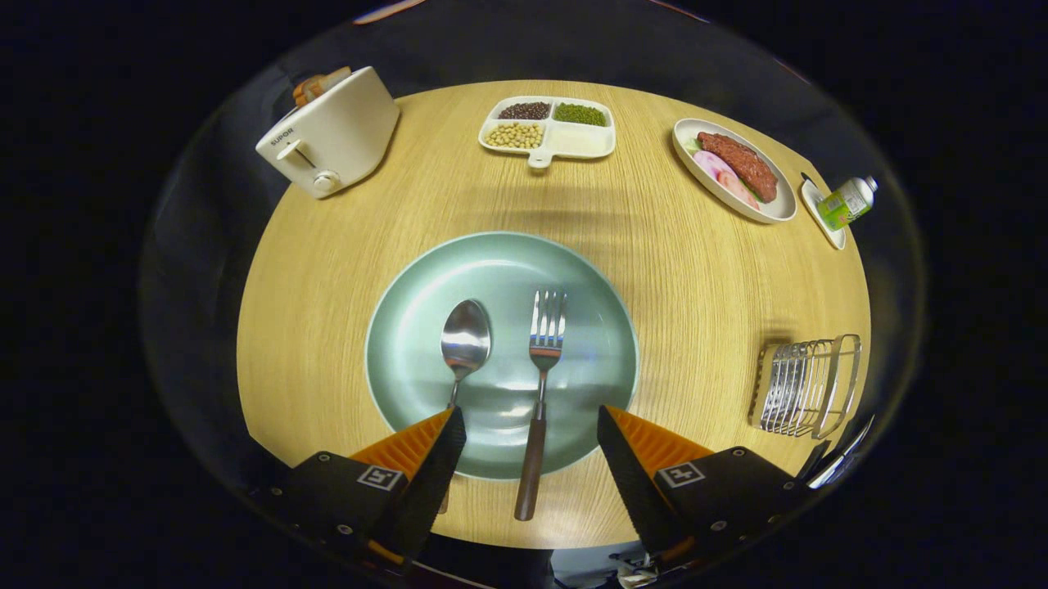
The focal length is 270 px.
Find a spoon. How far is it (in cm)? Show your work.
Location: (465, 340)
Opposite edges: (443, 355), (490, 350)
Apparent size = sqrt((490 - 443)^2 + (355 - 350)^2) = 47 px
True size ≈ 3.7 cm
Depth = focal length * true size / apparent size = 270 * 3.7 / 47 = 21.3 cm
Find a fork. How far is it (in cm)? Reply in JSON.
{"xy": [541, 360], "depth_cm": 19.6}
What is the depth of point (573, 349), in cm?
19.9
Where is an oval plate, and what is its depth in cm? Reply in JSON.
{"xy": [735, 168], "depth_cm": 22.4}
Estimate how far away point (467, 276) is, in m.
0.21
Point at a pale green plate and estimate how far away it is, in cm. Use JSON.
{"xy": [409, 328], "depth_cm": 20.5}
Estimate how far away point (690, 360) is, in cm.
20.0
